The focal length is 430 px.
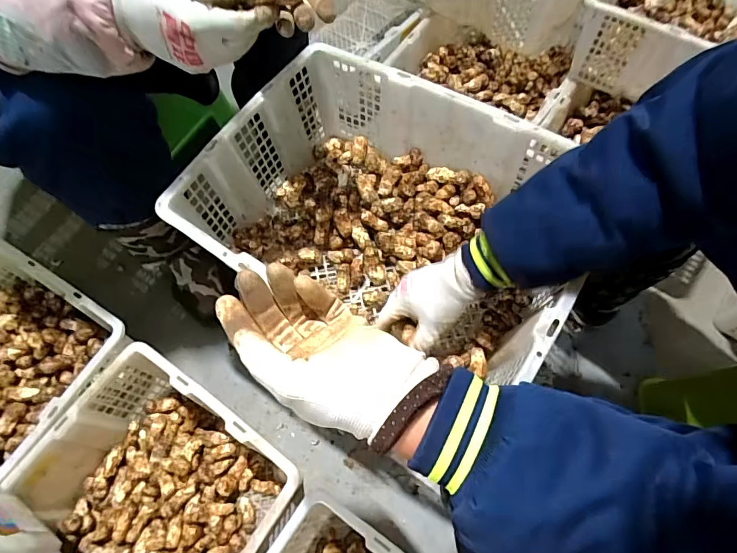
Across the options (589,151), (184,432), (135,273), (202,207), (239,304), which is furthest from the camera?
(135,273)

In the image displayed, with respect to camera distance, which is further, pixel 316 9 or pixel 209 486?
pixel 209 486

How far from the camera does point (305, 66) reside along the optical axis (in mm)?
649

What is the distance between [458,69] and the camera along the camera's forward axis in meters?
1.06

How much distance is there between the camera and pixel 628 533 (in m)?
0.22

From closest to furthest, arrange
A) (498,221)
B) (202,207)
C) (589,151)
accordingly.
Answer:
1. (589,151)
2. (498,221)
3. (202,207)

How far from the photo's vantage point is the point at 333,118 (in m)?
0.75

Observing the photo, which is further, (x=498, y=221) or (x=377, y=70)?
(x=377, y=70)

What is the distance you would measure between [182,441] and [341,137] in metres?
0.61

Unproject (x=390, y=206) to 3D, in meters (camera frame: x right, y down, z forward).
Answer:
(0.035, -0.108, 0.663)

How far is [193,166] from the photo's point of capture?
22.29 inches

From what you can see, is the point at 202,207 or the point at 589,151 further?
the point at 202,207

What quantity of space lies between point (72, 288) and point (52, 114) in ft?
1.30

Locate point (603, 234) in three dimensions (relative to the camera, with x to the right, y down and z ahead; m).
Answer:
(0.213, -0.038, 0.388)

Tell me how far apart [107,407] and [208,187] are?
16.71 inches

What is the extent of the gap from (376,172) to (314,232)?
149 mm

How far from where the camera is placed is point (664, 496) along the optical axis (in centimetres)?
22.6

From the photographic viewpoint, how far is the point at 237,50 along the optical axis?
435 mm

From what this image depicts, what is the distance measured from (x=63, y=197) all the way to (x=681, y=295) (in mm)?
1091

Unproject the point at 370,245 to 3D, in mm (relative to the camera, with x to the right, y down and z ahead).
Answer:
(4, -47, 661)

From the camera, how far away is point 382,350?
29.1 cm

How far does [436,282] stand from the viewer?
50.5 centimetres

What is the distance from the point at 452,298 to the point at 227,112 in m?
0.90
